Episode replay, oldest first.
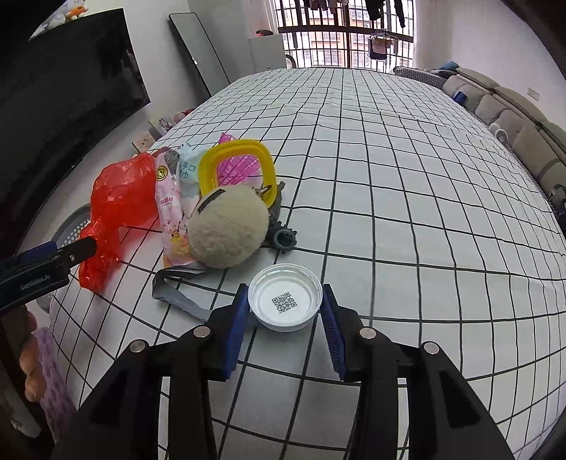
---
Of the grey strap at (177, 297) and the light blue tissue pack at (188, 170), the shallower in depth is the grey strap.
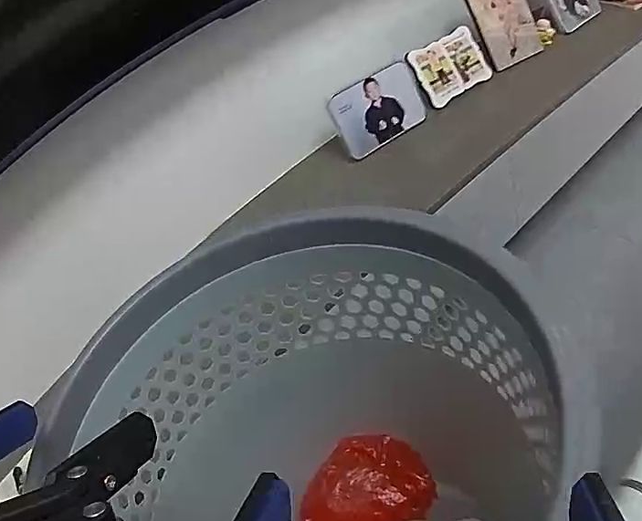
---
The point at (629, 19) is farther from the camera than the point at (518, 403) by 879 millimeters.
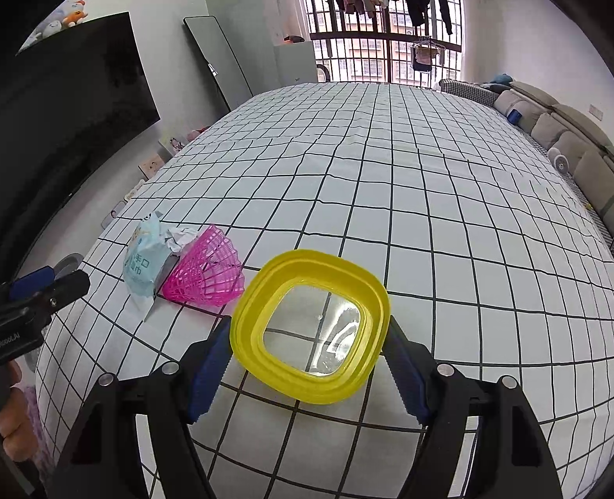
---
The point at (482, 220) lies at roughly 202 millimeters from the camera.
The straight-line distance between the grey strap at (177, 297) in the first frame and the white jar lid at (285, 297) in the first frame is 91 millimeters.
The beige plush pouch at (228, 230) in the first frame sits 135 millimeters from the camera.
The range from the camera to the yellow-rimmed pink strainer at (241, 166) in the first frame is 209 millimeters.
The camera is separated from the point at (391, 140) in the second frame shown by 971 millimeters.
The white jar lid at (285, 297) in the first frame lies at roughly 121 millimeters from the camera.
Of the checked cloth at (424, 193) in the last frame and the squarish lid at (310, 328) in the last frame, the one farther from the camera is the checked cloth.
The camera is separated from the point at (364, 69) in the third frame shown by 2863 millimeters.
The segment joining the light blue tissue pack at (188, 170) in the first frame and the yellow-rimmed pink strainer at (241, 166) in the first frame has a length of 57 millimeters.
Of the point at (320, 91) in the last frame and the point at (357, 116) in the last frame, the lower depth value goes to the point at (357, 116) in the last frame.
